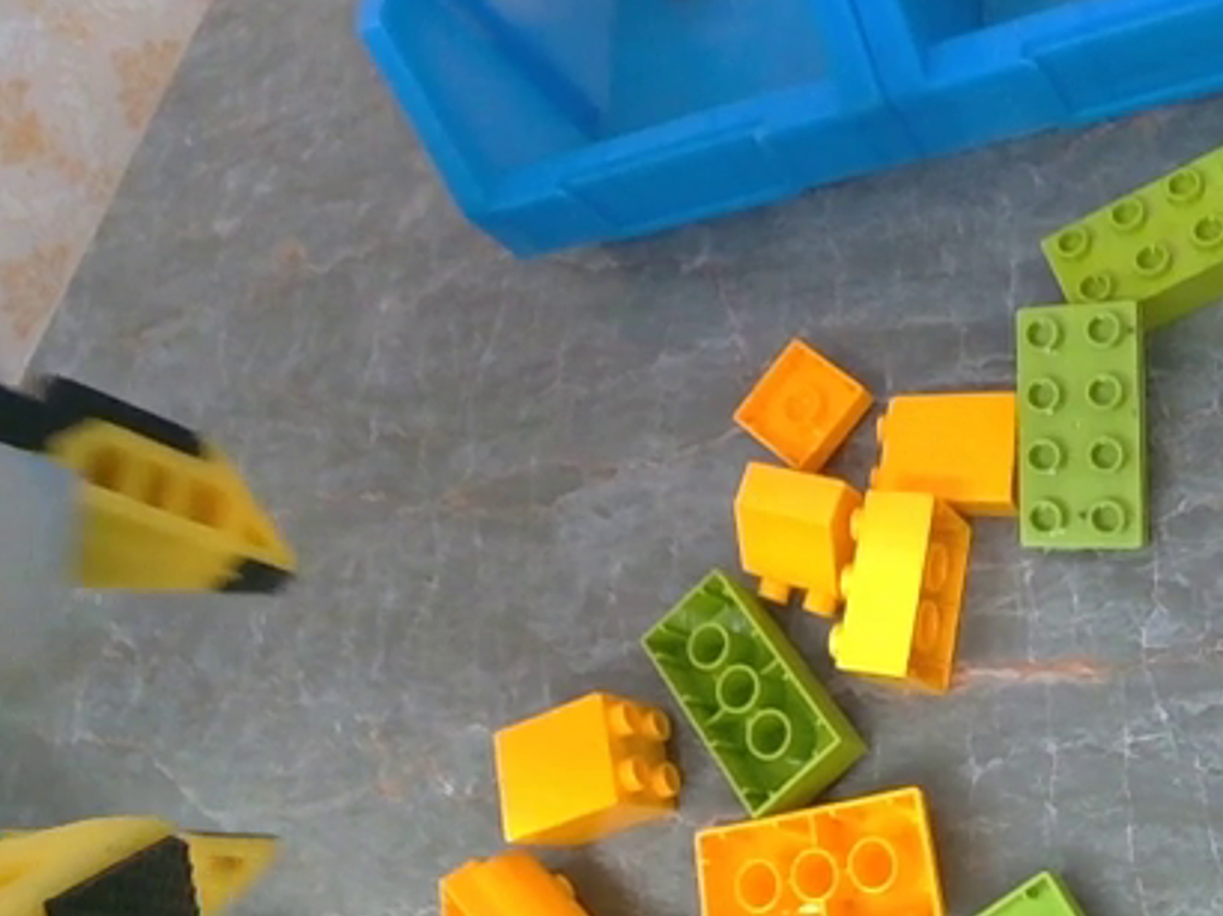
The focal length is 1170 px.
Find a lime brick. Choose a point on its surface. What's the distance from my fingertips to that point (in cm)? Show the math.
Where the fingertips would meet: at (768, 873), depth ≈ 9.3 cm
Lime brick: at (1081, 353), depth ≈ 30.4 cm
Ahead = object depth − fingertip depth = 30.4 − 9.3 = 21.1 cm
Right of the fingertips ≈ 8.2 cm
Down from the fingertips ≈ -5.6 cm
Distance = √(ahead² + right² + down²) = √(21.1² + 8.2² + (-5.6)²) = 23.3 cm
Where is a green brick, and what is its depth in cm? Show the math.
Position in the image: (768, 720)
Edge pixels: (677, 603), (818, 792)
Apparent size = √((818 − 677)² + (792 − 603)²) = 236 px
Physical size ≈ 6.8 cm
Distance from the camera = focal length × physical size ÷ apparent size = 1170 × 6.8 ÷ 236 = 33.7 cm
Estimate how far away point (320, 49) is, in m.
0.576
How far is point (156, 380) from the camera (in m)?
0.542
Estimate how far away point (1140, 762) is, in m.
0.285
